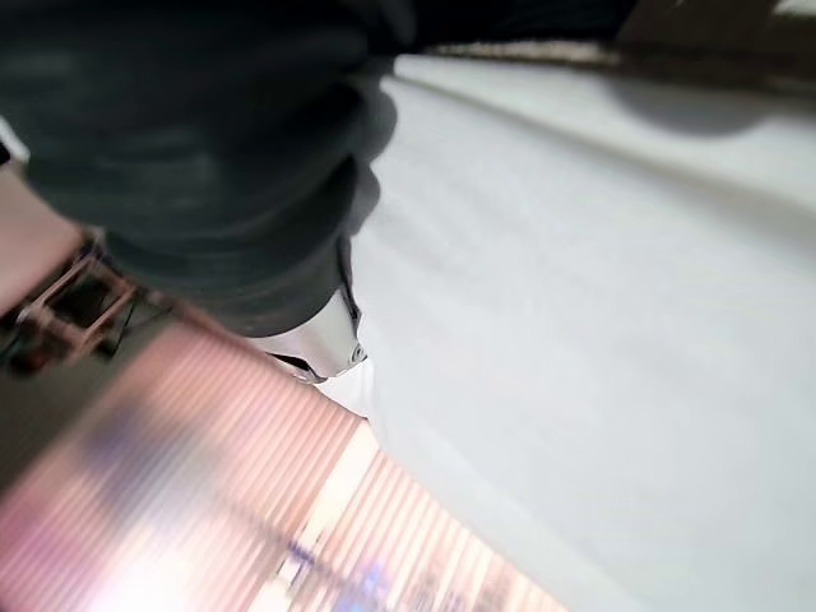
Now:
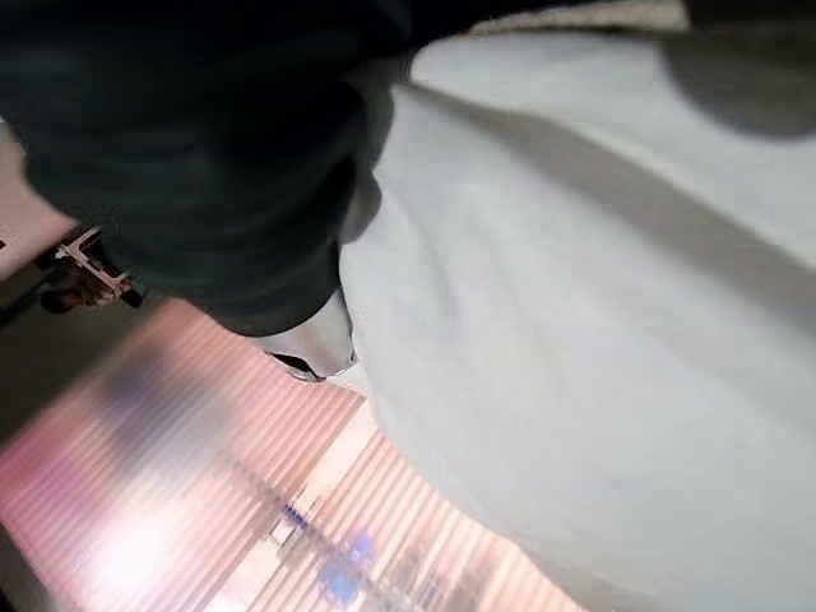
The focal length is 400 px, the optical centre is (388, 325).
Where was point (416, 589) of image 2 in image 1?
[435, 610]
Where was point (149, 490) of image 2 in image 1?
[145, 545]
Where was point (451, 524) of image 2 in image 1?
[462, 545]
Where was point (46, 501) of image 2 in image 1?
[39, 570]
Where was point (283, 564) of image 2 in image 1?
[295, 602]
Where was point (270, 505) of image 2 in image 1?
[274, 544]
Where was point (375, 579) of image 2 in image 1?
[392, 606]
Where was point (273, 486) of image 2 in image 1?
[274, 525]
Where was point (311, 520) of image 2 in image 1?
[318, 555]
